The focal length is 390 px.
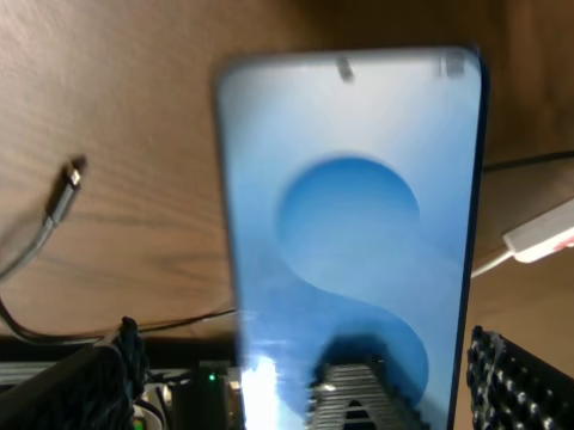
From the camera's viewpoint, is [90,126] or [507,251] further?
[507,251]

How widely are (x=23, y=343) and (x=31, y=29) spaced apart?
30.3 cm

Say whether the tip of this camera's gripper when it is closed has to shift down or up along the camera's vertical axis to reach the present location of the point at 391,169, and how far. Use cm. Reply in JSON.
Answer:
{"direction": "up", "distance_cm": 4.7}

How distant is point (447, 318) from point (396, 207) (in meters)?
0.041

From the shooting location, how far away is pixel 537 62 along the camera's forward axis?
0.599 ft

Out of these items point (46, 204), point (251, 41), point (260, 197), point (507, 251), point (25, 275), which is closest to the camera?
point (260, 197)

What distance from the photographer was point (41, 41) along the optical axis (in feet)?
0.430

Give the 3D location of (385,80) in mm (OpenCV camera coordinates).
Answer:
(26, -35, 99)

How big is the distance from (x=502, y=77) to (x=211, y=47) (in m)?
0.142

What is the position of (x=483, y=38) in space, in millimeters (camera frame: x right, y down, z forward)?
(86, -77, 165)

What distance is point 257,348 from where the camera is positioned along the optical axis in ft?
0.429

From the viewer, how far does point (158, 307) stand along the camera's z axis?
0.337m

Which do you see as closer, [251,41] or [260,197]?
[260,197]

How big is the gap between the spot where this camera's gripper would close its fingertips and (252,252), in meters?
0.037

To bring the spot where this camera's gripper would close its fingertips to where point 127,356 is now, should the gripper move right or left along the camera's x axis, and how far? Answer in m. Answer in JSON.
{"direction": "left", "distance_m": 0.044}

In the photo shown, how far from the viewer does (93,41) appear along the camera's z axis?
0.440 ft

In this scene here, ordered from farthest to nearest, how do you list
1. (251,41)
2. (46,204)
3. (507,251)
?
(507,251)
(46,204)
(251,41)

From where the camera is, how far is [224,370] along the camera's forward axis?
0.456 m

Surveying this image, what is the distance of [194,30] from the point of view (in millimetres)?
137

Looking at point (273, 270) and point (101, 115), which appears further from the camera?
point (101, 115)

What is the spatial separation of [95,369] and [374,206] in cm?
7.9

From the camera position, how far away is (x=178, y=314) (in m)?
0.360

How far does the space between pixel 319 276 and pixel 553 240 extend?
1.068ft

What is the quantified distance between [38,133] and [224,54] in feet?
0.270

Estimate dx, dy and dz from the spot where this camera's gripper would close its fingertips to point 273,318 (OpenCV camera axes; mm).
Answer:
(-9, 0, 31)

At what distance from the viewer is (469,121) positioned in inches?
3.89

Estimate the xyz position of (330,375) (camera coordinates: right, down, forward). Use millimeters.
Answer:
(14, 53, 126)
